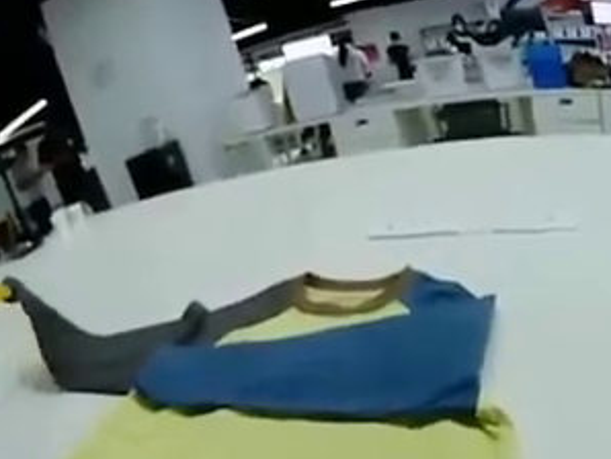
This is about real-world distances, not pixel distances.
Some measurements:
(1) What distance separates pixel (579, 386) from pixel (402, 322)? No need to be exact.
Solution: approx. 0.17 meters
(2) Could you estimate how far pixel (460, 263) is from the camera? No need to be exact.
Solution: approx. 0.47 meters
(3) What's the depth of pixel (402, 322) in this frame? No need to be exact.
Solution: approx. 0.37 meters
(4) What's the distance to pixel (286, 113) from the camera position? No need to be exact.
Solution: approx. 2.79 meters
